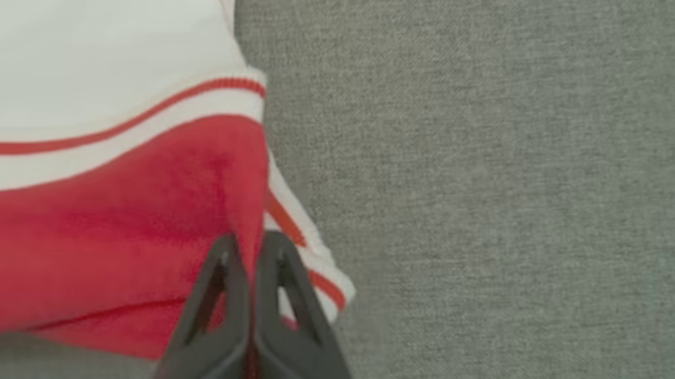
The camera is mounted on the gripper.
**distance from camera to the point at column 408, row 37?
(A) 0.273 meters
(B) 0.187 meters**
(B) 0.187 meters

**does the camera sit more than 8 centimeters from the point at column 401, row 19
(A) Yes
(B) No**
(A) Yes

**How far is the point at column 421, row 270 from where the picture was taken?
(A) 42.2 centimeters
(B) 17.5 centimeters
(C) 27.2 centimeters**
(B) 17.5 centimeters

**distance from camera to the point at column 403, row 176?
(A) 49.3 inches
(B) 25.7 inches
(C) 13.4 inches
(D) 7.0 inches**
(D) 7.0 inches

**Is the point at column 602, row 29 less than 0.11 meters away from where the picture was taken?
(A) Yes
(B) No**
(B) No

